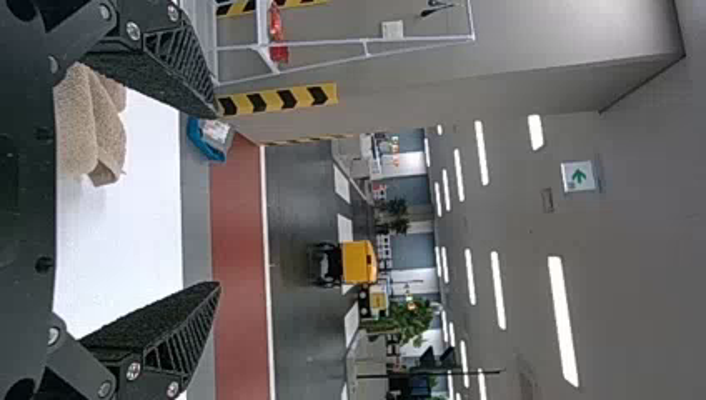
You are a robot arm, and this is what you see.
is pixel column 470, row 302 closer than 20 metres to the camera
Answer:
Yes.
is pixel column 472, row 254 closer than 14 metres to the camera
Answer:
Yes.
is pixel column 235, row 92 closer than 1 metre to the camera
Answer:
No.
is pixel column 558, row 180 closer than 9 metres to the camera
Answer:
Yes.
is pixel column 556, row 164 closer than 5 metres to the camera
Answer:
Yes.
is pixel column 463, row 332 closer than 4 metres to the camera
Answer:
No.
